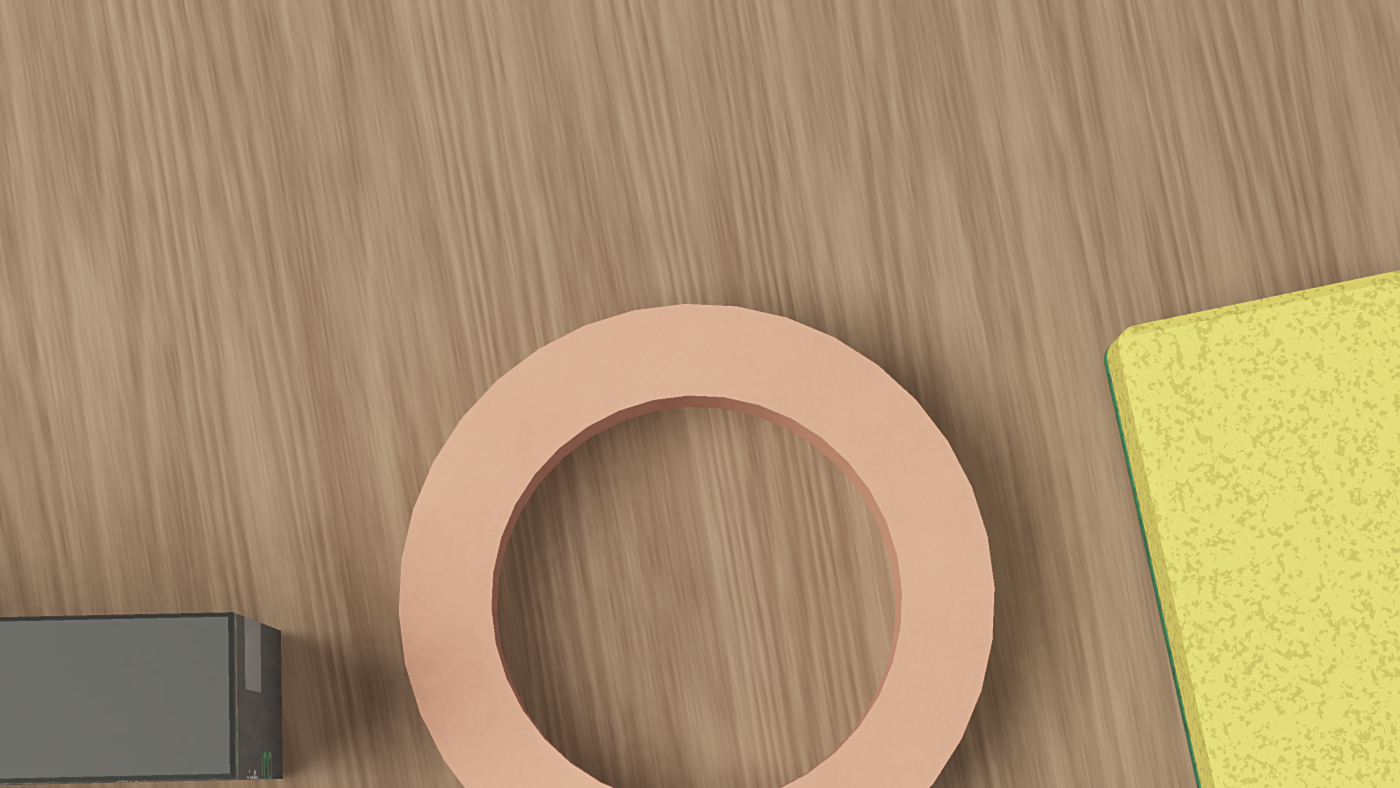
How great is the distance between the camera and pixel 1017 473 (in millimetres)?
806

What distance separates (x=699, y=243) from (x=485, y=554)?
77 millimetres

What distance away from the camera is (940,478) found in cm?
78.2

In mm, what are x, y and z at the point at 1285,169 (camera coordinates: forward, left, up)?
(812, -113, 43)

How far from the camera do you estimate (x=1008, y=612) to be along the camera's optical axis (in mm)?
804

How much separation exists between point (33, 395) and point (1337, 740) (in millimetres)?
255

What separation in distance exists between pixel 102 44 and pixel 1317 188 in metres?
0.236

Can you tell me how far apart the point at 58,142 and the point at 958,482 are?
186 millimetres

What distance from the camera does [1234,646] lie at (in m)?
0.772

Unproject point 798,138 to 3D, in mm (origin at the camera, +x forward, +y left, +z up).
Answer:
(812, -19, 49)

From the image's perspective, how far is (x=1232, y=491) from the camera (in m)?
0.775

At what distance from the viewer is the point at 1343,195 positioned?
0.811 meters

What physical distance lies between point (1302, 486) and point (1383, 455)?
1.6 cm

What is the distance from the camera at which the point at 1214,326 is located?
0.778 m

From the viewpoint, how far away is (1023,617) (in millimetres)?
803

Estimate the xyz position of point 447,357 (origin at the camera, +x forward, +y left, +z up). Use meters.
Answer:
(0.808, 0.048, 0.007)

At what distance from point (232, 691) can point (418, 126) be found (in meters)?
0.142

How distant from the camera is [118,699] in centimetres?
71.5
